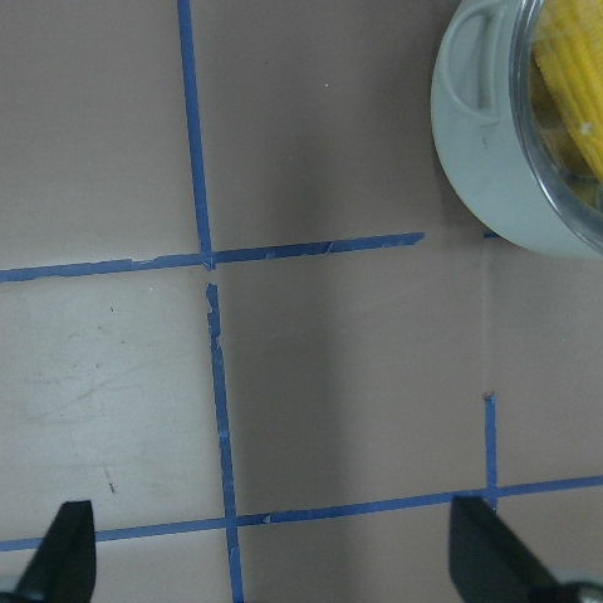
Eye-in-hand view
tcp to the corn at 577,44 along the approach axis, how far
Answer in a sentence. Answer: The along-axis distance from the fingertips to the corn at 577,44 works out to 0.250 metres.
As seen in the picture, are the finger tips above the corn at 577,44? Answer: No.
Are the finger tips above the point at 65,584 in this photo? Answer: Yes.
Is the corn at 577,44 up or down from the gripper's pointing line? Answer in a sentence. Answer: To aim directly at the corn at 577,44, the end effector must shift, in its own frame, up.
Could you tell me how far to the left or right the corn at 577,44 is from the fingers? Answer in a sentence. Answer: The left-right offset of the corn at 577,44 with respect to the end effector is 0.221 metres to the right.
